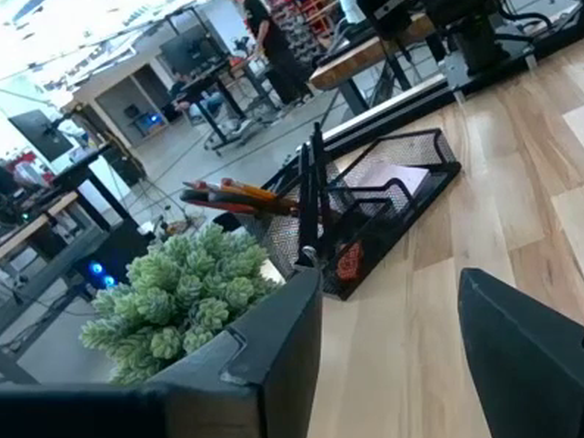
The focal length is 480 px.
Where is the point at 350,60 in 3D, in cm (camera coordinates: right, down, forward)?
(22.0, -58.1, 173.1)

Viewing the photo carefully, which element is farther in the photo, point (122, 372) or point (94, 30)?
point (94, 30)

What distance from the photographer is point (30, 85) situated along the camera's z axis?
4.875 metres

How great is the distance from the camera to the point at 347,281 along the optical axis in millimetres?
446

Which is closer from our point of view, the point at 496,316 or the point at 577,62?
the point at 496,316

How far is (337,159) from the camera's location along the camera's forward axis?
78.5 cm

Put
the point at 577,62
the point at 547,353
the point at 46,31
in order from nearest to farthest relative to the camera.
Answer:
the point at 547,353 < the point at 577,62 < the point at 46,31

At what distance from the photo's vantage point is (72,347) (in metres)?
3.465

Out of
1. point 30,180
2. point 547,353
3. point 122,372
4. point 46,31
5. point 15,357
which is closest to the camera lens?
point 547,353

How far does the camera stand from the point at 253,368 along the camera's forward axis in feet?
0.211

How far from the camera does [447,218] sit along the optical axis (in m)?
0.446

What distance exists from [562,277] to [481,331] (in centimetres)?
26.1

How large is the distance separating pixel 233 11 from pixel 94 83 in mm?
1608

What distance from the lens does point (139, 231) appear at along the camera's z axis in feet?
12.911

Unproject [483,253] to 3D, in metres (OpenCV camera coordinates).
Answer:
(0.156, 0.028, 0.372)

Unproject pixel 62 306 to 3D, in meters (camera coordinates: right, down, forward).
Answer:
(-1.625, 0.628, 3.665)

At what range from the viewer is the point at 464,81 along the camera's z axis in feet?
2.195

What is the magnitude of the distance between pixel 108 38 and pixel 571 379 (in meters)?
5.679

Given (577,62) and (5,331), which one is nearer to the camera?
(577,62)

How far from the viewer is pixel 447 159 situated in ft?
1.648

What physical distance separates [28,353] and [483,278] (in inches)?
158.04

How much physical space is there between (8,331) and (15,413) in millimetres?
3817

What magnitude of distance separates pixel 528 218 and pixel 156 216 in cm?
462.3
